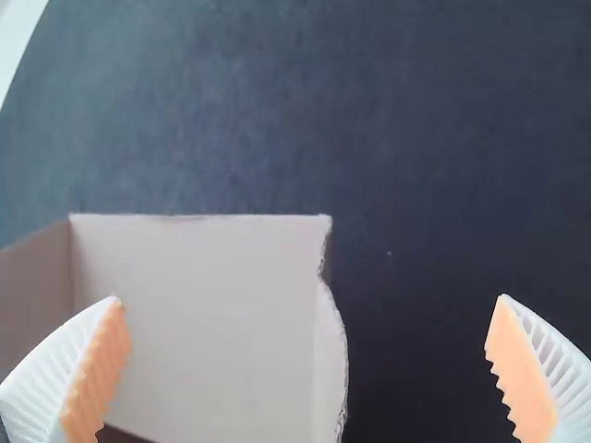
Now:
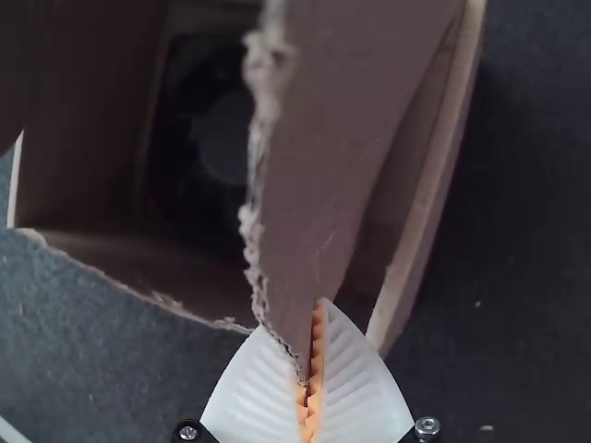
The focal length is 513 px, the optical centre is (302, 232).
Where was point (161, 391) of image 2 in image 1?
out of view
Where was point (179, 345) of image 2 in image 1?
out of view
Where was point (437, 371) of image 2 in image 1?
out of view
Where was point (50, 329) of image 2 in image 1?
out of view
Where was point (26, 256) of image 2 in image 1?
out of view
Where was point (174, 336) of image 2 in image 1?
out of view
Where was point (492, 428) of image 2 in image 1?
out of view
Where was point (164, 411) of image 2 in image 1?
out of view
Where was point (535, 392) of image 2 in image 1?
out of view
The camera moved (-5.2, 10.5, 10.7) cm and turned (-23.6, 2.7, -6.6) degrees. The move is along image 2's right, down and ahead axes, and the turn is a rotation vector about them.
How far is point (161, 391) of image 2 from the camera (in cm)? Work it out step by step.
In image 1: out of view, so can't triangulate
Estimated depth ≈ 27.9 cm
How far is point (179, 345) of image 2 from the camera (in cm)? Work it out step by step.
In image 1: out of view, so can't triangulate
Estimated depth ≈ 27.2 cm
